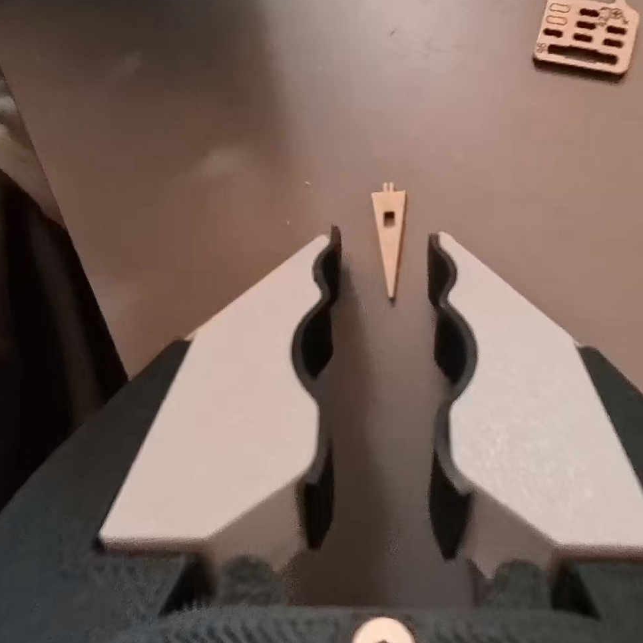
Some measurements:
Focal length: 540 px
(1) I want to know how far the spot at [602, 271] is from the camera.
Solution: I'd estimate 142 millimeters.
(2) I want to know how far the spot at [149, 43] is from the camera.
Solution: I'd estimate 191 millimeters.
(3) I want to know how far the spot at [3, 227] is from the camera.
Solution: I'd estimate 206 millimeters.
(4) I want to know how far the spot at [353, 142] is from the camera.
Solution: I'd estimate 166 millimeters.
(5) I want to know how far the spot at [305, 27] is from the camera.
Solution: I'd estimate 177 millimeters.
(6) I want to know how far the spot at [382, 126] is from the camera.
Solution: I'd estimate 165 millimeters.
